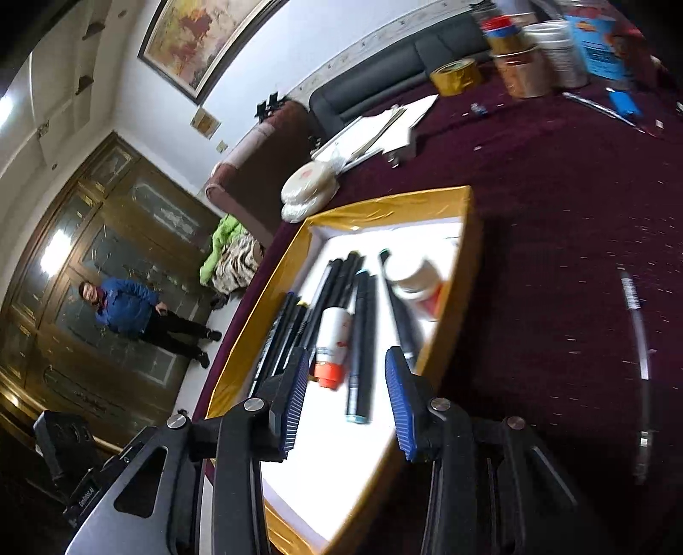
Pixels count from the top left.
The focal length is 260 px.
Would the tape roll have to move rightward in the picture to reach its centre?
No

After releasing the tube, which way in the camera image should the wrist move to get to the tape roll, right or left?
Right

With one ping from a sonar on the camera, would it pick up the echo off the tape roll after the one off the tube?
Yes

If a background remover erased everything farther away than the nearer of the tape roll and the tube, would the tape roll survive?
No

